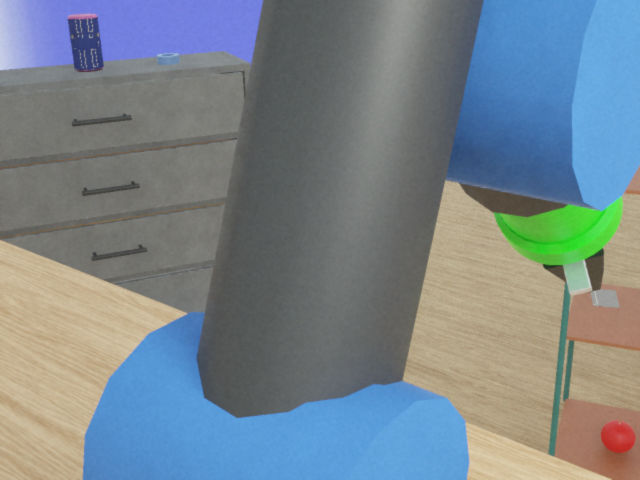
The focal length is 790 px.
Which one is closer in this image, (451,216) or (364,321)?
(364,321)

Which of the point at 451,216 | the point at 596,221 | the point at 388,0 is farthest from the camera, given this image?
the point at 451,216

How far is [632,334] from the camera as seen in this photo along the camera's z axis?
158.6 cm

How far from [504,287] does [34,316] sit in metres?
1.95

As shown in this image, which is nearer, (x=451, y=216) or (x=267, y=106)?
(x=267, y=106)

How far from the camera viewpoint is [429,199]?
0.912 feet

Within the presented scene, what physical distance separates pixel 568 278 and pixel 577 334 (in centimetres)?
121.8

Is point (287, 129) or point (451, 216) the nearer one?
point (287, 129)

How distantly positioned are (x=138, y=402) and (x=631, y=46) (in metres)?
0.23

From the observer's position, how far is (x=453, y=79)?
0.894 ft

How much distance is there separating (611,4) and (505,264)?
8.221 ft

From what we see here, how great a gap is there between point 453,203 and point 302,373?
310.4cm

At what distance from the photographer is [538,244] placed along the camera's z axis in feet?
1.43

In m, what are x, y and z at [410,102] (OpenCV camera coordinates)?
(0.030, -0.045, 0.261)

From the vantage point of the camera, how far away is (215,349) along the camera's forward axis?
0.28 meters

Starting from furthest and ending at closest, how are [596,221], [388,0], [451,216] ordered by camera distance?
1. [451,216]
2. [596,221]
3. [388,0]

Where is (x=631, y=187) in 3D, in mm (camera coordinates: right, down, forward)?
(571, -96, 1452)

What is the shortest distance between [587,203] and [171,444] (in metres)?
0.18

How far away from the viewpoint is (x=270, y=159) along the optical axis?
0.878 ft

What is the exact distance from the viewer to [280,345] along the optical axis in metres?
0.27

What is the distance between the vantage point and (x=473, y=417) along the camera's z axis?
1.89m

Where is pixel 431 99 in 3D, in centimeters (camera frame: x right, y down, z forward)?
(3.7, -4.7, 26.6)

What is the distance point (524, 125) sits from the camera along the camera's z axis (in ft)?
0.93
